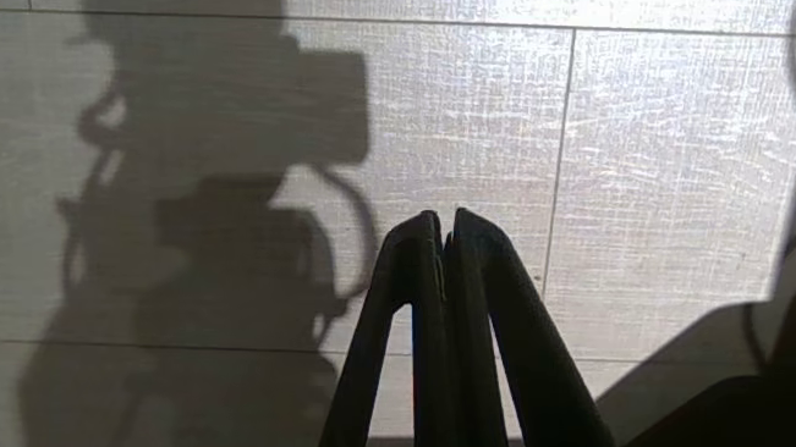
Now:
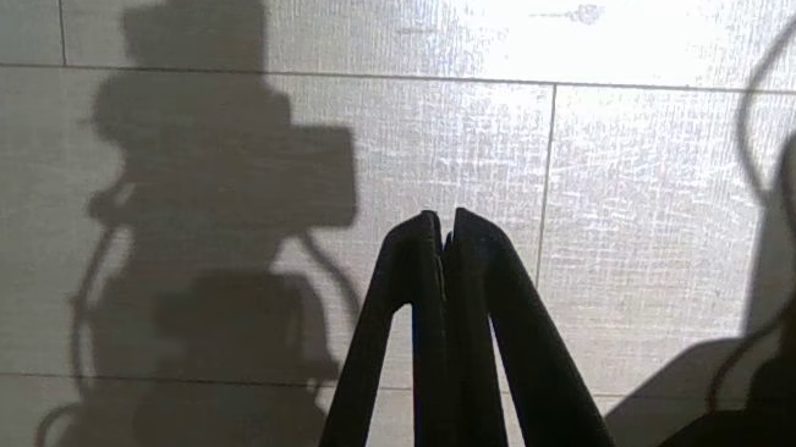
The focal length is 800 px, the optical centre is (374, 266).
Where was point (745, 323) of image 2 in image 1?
[771, 286]
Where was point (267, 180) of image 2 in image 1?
[257, 135]
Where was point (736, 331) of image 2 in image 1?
[761, 295]
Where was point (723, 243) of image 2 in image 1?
[751, 202]
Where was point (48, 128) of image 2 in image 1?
[16, 80]
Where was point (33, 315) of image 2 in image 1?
[12, 280]
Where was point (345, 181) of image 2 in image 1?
[345, 129]
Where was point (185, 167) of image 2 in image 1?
[168, 122]
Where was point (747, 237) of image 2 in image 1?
[779, 196]
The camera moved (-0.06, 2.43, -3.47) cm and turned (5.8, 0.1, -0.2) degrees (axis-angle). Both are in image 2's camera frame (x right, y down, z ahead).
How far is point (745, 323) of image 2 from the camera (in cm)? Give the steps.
In image 1: (771, 286)
Lens distortion: small
Corrected for the turn = (771, 286) rotated by (-5.8, -0.1, 0.2) degrees = (772, 369)
Parallax in y = 369 − 323 = 46 px
Pixels from centre = 369 − 266 = 103 px
Depth = (focal length × move down − pixels from centre × move ahead) ÷ parallax = (800 × 2.43 − 103 × (-3.47)) ÷ 46 = (1944 − (-357.41)) ÷ 46 = 2301.41 ÷ 46 = 50.0 cm
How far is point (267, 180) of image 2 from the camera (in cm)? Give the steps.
In image 1: (257, 135)
Lens distortion: small
Corrected for the turn = (257, 135) rotated by (-5.8, -0.1, 0.2) degrees = (257, 217)
Parallax in y = 217 − 180 = 37 px
Pixels from centre = 217 − 266 = -49 px
Depth = (focal length × move down − pixels from centre × move ahead) ÷ parallax = (800 × 2.43 − (-49) × (-3.47)) ÷ 37 = (1944 − 170.03) ÷ 37 = 1773.97 ÷ 37 = 47.9 cm
